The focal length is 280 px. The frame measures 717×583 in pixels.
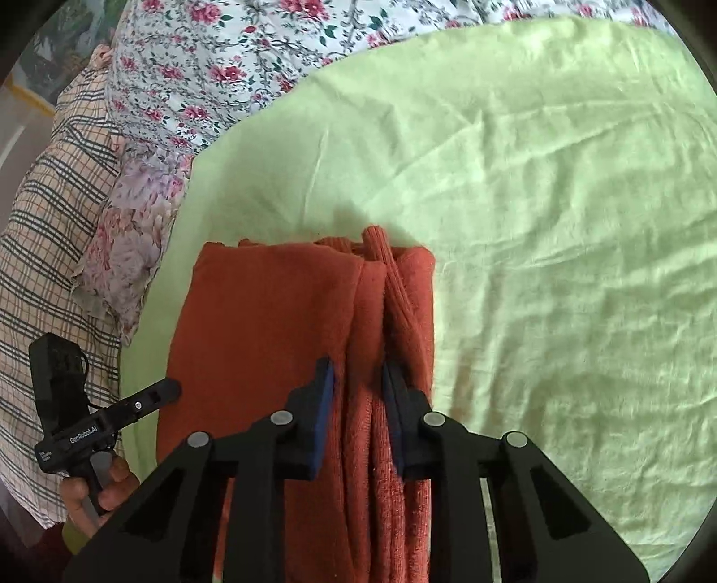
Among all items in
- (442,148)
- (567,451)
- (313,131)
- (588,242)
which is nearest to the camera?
(567,451)

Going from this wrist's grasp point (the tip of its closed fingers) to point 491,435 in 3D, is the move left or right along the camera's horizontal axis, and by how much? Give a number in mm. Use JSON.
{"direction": "right", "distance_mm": 65}

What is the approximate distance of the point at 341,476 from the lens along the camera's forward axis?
3.88 inches

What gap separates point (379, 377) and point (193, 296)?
0.192 metres

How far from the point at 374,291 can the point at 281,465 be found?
8.4 cm

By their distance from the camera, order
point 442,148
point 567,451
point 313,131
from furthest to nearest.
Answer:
point 313,131
point 442,148
point 567,451

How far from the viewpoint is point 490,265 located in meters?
0.139

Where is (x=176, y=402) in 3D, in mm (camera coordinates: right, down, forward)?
(-143, 86, 174)

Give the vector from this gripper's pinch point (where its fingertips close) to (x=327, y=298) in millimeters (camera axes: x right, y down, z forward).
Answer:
(-15, -35, 9)

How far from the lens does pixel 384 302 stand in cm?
12.7

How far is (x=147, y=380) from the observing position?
13.86 inches

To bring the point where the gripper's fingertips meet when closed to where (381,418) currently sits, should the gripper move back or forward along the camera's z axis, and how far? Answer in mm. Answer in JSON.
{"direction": "back", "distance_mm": 21}

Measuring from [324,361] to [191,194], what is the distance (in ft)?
1.550

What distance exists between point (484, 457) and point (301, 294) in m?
0.122

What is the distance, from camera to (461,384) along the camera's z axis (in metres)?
0.130

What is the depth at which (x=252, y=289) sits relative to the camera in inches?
7.22

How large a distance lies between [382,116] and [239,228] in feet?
0.624

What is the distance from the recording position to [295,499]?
10.3 centimetres

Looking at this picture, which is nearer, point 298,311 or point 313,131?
point 298,311

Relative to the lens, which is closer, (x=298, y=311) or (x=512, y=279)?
(x=512, y=279)

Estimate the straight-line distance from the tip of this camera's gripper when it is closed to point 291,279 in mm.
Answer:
70

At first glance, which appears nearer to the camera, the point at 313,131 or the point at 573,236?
the point at 573,236

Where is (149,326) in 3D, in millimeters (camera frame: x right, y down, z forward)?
(-388, 59, 410)

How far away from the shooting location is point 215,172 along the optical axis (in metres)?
0.359

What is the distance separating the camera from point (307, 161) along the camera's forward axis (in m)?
0.231

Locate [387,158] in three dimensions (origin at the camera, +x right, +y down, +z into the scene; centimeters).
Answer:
(2.3, -9.7, 17.9)

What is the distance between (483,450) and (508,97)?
0.671 feet
